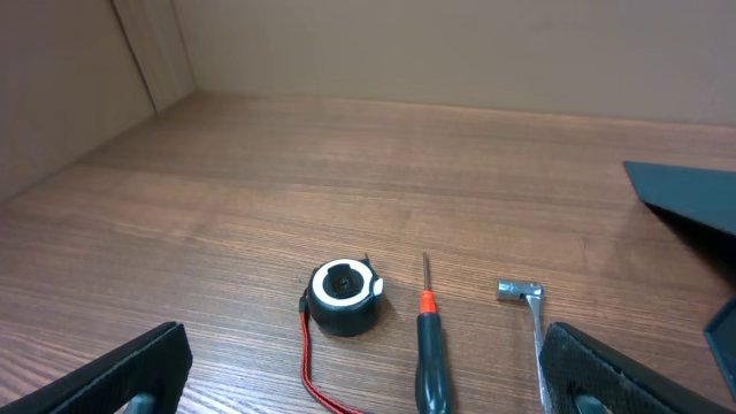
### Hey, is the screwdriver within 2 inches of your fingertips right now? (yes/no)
No.

